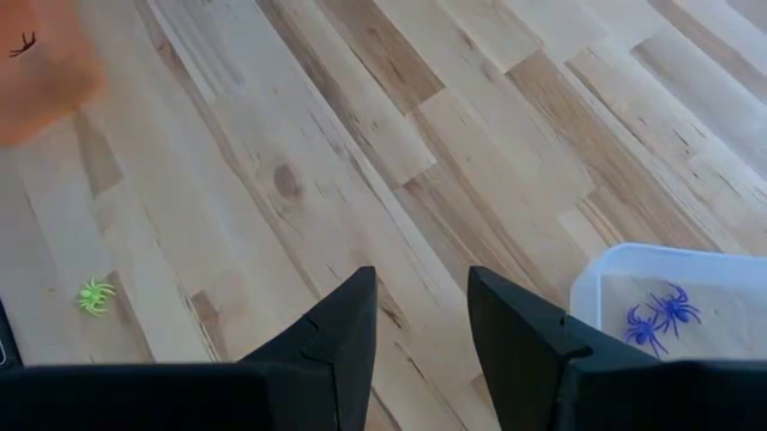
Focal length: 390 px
(1) Which side of the purple spider at (640, 333) do I put my fingers on to slide it farther from the gripper, left or right, in the camera view?
Solution: Left
(2) To drop the green spider at (94, 292) out of the shot soonest, which way should the camera pan, left or right?
Solution: Right
(3) If you extend the line from the purple spider at (640, 333) through the green spider at (94, 292) beyond the green spider at (94, 292), does it keep heading left or right horizontally?
Solution: Left
